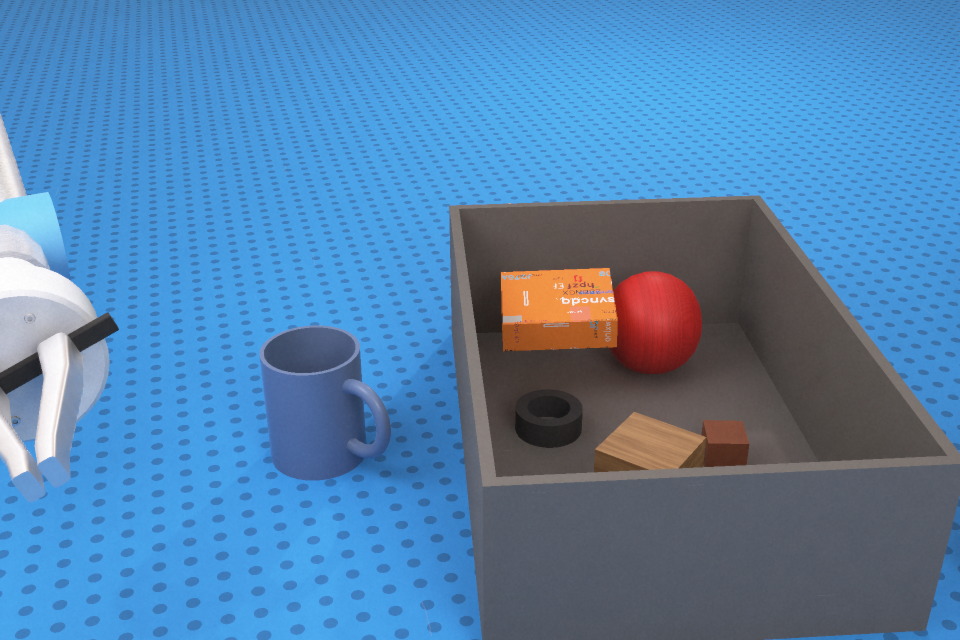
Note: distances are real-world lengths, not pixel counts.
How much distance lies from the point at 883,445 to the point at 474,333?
0.865 ft

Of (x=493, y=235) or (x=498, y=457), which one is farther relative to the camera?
(x=493, y=235)

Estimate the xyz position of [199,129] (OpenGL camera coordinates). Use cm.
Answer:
(-36.8, 25.0, -145.0)

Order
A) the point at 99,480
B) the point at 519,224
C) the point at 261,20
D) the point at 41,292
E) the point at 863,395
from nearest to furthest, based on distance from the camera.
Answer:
the point at 41,292, the point at 863,395, the point at 99,480, the point at 519,224, the point at 261,20

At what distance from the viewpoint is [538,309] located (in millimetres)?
833

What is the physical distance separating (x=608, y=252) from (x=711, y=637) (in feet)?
1.244

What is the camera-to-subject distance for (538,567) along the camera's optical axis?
1.981ft

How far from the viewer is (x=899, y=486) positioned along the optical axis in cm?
59.5

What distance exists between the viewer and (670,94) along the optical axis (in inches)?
61.96

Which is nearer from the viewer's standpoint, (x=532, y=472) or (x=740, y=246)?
(x=532, y=472)

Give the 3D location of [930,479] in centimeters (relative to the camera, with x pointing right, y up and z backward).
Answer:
(24.2, -8.6, -59.4)

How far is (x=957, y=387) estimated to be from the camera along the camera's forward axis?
2.894 ft

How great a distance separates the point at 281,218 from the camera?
1189 mm

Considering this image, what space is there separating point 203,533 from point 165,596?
60 millimetres

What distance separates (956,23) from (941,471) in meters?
1.577

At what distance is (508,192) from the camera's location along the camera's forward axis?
49.26 inches

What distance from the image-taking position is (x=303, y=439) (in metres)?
0.762
